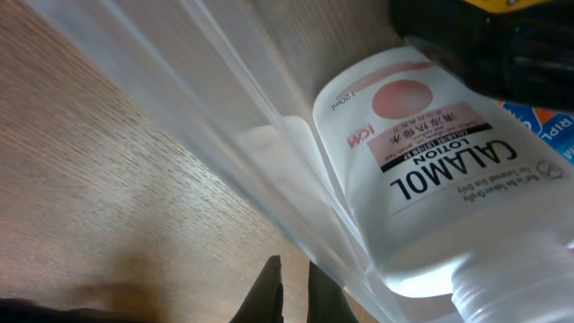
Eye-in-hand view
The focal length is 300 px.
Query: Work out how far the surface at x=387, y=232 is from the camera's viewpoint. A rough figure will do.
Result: around 9 centimetres
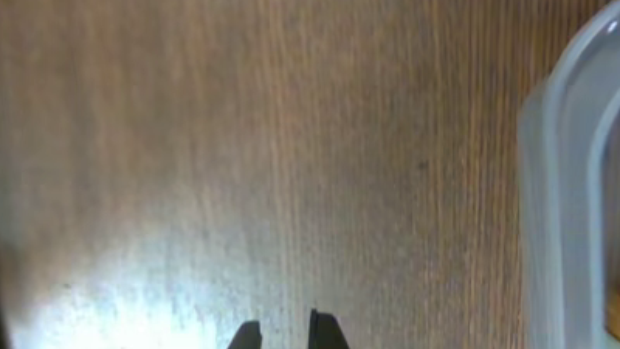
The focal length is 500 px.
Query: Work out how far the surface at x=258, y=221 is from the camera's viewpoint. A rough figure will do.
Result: around 19 centimetres
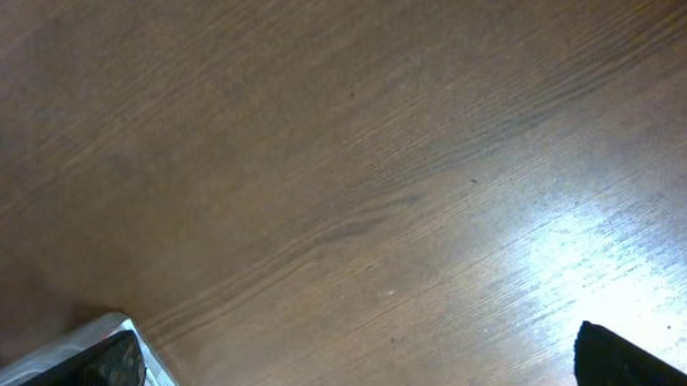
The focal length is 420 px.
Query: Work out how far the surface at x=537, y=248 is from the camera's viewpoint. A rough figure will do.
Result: around 35 centimetres
